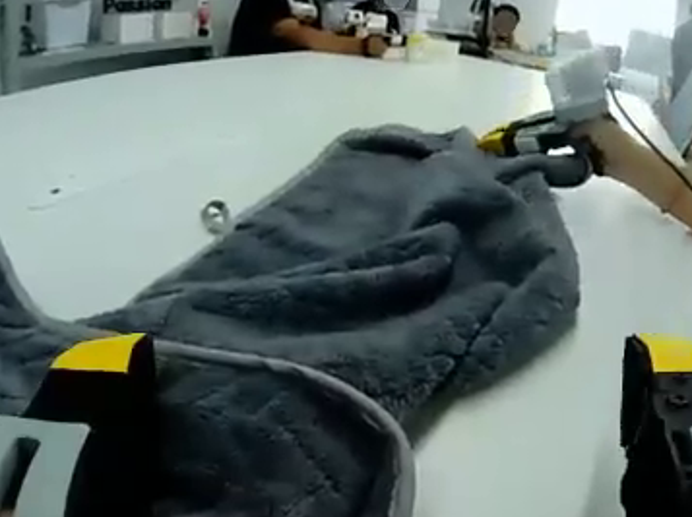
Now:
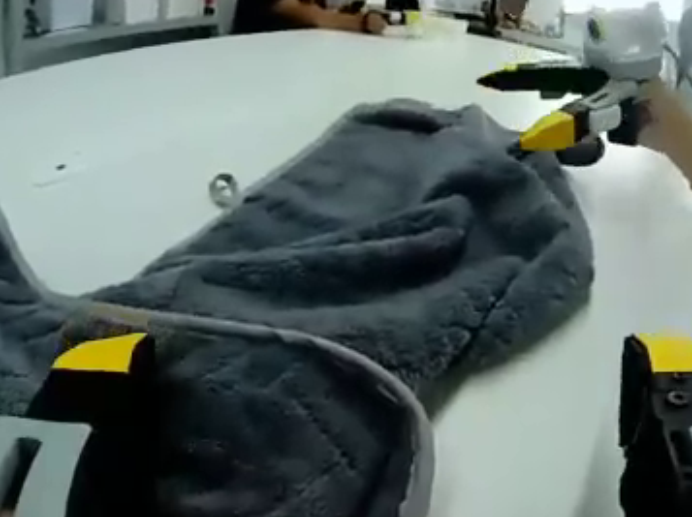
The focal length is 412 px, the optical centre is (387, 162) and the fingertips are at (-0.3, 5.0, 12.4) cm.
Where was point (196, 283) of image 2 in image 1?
[187, 311]
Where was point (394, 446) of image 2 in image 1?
[378, 471]
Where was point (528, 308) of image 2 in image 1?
[512, 334]
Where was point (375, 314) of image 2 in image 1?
[361, 342]
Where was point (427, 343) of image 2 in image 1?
[411, 371]
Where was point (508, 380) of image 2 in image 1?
[493, 405]
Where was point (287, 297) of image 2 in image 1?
[276, 324]
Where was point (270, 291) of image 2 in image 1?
[259, 319]
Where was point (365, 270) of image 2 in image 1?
[352, 299]
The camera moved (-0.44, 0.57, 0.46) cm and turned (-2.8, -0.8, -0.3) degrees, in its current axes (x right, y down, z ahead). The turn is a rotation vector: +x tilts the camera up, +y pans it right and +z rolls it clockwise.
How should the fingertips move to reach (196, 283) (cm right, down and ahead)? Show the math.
Match in image 1: (187, 311)
Lens distortion: too large to triangulate
Depth by eye ≈ 15.9 cm
Right of the camera ≈ -8.2 cm
Down from the camera ≈ 5.2 cm
Offset = (right, down, depth) − fingertips = (-8.2, 5.2, 15.9) − (-0.3, 5.0, 12.4) = (-7.9, 0.2, 3.5) cm
Is that point where the fingertips would close? no
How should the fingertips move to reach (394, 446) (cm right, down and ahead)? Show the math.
Match in image 1: (378, 471)
Lens distortion: too large to triangulate
Depth by eye ≈ 10.2 cm
Right of the camera ≈ 0.2 cm
Down from the camera ≈ 8.5 cm
Offset = (right, down, depth) − fingertips = (0.2, 8.5, 10.2) − (-0.3, 5.0, 12.4) = (0.5, 3.5, -2.2) cm
Is that point where the fingertips would close? no
